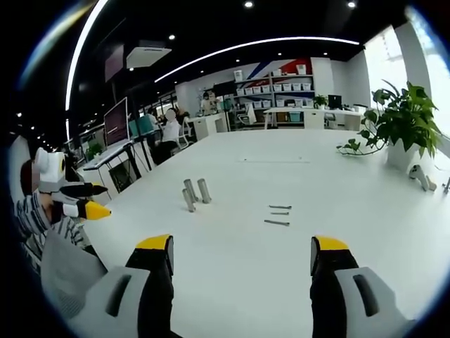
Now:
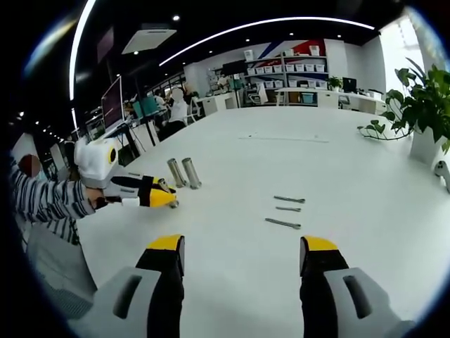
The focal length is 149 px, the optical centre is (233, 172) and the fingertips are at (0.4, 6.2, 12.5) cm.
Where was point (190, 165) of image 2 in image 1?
[203, 184]
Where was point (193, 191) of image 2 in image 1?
[204, 205]
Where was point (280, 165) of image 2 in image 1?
[271, 183]
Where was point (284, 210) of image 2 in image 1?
[277, 214]
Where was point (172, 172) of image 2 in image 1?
[187, 190]
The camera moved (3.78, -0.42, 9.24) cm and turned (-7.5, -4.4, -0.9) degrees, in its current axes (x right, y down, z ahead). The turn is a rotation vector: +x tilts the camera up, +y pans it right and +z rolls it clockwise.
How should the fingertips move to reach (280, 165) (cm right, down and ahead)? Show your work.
Same point in image 1: (271, 183)
Lens distortion: small
Without the rotation = (271, 183) rotated by (7.5, 4.4, 0.9) degrees = (283, 164)
Parallax in x = 283 − 280 = 3 px, too small to triangulate
Estimated depth ≈ 31.9 cm
Right of the camera ≈ 10.4 cm
Down from the camera ≈ -1.6 cm
From the fingertips = (right, down, depth) − fingertips = (10.4, -1.6, 31.9) − (0.4, 6.2, 12.5) = (10.0, -7.8, 19.4) cm
Between the fingers? no
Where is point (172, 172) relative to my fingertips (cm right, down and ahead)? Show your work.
Same point in image 1: (187, 190)
Lens distortion: too large to triangulate
Estimated depth ≈ 29.9 cm
Right of the camera ≈ -13.1 cm
Down from the camera ≈ 0.0 cm
From the fingertips = (right, down, depth) − fingertips = (-13.1, 0.0, 29.9) − (0.4, 6.2, 12.5) = (-13.5, -6.2, 17.4) cm
Between the fingers? no
